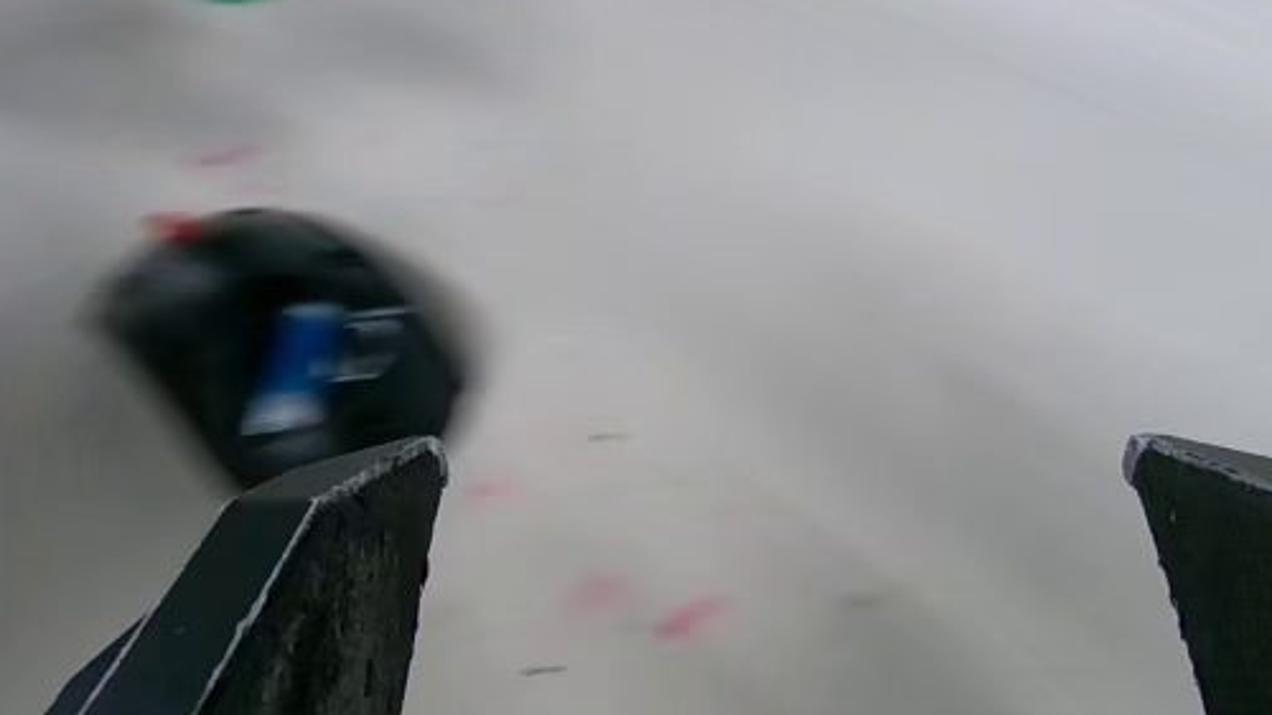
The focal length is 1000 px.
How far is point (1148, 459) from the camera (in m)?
0.098
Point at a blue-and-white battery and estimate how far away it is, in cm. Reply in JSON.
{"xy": [301, 365], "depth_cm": 20.9}
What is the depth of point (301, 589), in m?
0.068
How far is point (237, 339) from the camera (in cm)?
21.7
